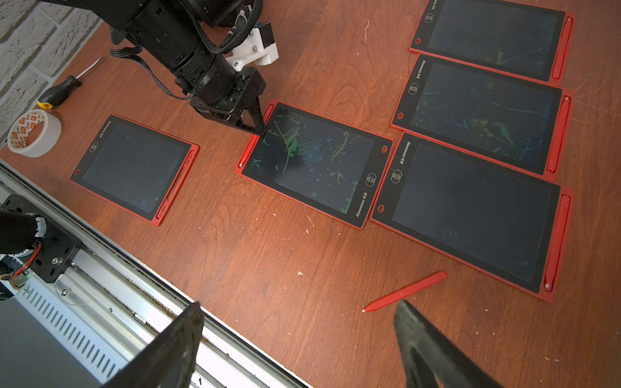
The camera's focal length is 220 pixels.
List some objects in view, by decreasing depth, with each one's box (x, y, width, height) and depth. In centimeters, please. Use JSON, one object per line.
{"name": "screwdriver", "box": [37, 57, 66, 53], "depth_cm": 43.9}
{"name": "red LCD writing tablet", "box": [71, 115, 128, 111], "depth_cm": 38.0}
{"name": "red LCD writing tablet", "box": [410, 0, 165, 85], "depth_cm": 35.8}
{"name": "red LCD writing tablet", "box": [235, 101, 158, 128], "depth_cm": 33.5}
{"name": "red LCD writing tablet", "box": [392, 55, 181, 125], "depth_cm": 32.1}
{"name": "red LCD writing tablet", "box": [371, 133, 201, 168], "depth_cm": 28.7}
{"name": "red stylus pen", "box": [362, 271, 85, 41], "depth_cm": 28.0}

